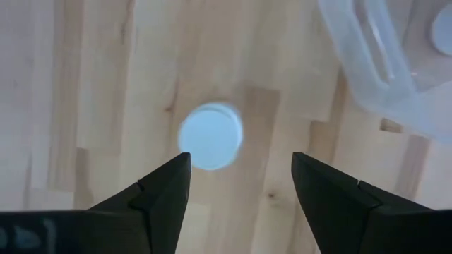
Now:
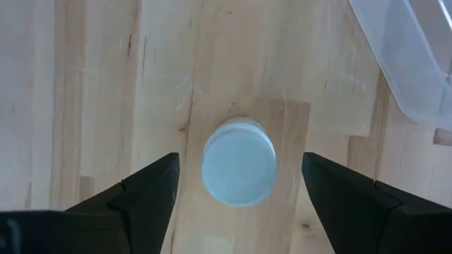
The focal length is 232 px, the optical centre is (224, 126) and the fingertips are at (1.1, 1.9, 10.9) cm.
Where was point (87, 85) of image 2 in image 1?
[83, 66]
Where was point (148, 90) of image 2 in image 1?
[139, 74]
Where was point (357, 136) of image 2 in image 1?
[317, 122]
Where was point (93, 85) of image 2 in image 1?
[89, 66]
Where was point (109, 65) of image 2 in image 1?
[104, 49]
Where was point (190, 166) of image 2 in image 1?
[173, 140]
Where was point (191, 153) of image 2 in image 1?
[174, 129]
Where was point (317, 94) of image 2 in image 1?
[286, 84]
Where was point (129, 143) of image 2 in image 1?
[121, 120]
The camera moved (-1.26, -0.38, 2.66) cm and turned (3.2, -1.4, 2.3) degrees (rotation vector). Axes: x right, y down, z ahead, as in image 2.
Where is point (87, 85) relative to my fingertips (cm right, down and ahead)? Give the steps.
Match in image 1: (83, 66)
Lens distortion: small
Corrected for the turn = (83, 66) rotated by (-3.2, 1.4, -2.3) degrees = (90, 86)
Parallax in x = 90 - 87 = 3 px, too small to triangulate
Depth by eye: about 18.6 cm
Right of the camera: about -11.2 cm
Down from the camera: about -3.3 cm
Offset = (right, down, depth) - fingertips = (-11.2, -3.3, 18.6) - (1.1, 1.9, 10.9) = (-12.3, -5.2, 7.7) cm
Between the fingers? no
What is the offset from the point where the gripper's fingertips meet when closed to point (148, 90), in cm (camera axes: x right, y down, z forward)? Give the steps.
Match in image 1: (139, 74)
Lens distortion: small
Corrected for the turn = (139, 74) rotated by (-3.2, 1.4, -2.3) degrees = (145, 91)
Parallax in x = 145 - 148 = -3 px, too small to triangulate
Depth by eye: about 18.1 cm
Right of the camera = (x - centre x) * depth / focal length = (148 - 224) * 18.1 / 232 = -5.9 cm
Down from the camera = (y - centre y) * depth / focal length = (90 - 126) * 18.1 / 232 = -2.8 cm
Offset = (right, down, depth) - fingertips = (-5.9, -2.8, 18.1) - (1.1, 1.9, 10.9) = (-7.0, -4.7, 7.2) cm
Between the fingers? no
